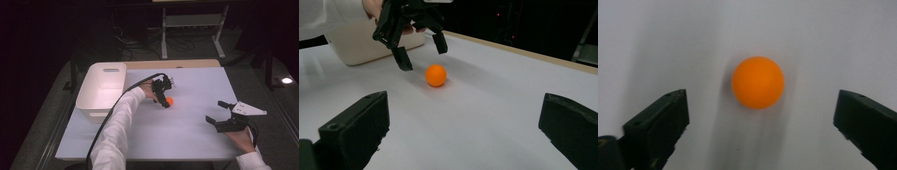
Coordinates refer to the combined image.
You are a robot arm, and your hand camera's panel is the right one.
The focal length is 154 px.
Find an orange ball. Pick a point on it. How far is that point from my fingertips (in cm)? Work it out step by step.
Where the fingertips would meet: at (760, 95), depth ≈ 11.4 cm
Orange ball: at (758, 82), depth ≈ 10.8 cm
Ahead = object depth − fingertip depth = 10.8 − 11.4 = -0.6 cm
Right of the fingertips ≈ -0.2 cm
Down from the fingertips ≈ -0.9 cm
Distance = √(ahead² + right² + down²) = √((-0.6)² + (-0.2)² + (-0.9)²) = 1.1 cm
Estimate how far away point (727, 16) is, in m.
0.15
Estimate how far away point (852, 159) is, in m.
0.14
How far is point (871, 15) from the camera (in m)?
0.15
